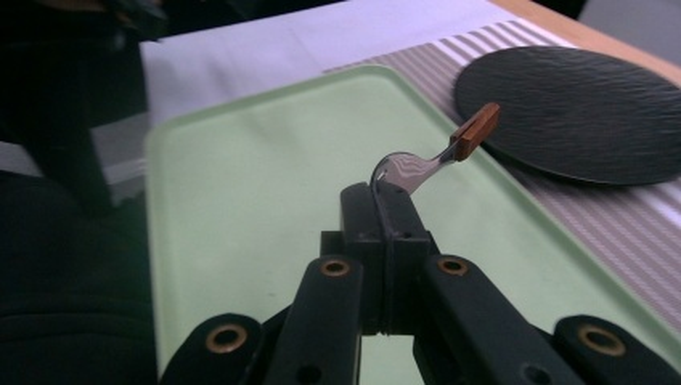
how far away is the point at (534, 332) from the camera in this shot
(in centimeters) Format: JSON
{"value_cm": 5.4}
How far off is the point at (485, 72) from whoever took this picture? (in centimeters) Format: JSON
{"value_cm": 36.2}
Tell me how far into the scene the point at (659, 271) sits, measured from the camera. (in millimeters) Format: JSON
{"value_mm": 227}
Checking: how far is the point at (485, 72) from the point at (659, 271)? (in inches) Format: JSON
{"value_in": 9.0}
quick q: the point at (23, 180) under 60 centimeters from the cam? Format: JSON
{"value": true}
